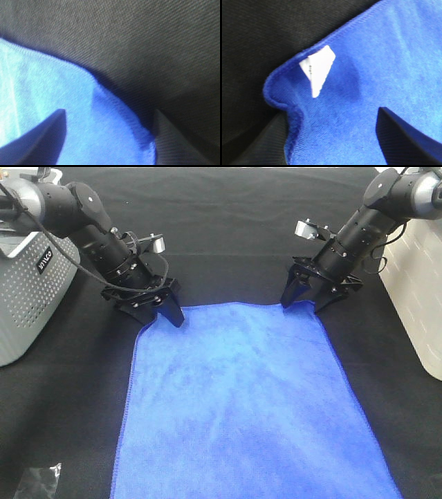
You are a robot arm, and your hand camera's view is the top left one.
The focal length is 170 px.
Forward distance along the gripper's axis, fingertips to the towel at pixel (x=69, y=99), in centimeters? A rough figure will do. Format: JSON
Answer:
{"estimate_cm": 3}
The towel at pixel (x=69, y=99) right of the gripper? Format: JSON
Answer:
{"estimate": false}
